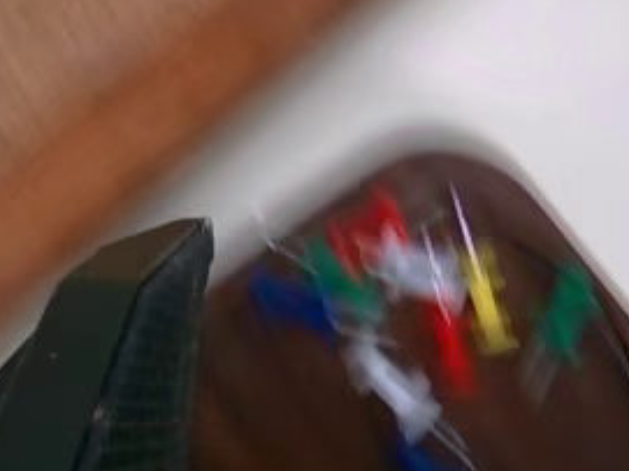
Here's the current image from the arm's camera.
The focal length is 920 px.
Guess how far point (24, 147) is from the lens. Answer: 14.2 cm
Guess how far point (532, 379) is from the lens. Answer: 15.7 cm
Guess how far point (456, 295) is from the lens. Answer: 15.6 cm
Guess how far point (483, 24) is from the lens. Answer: 18.4 cm
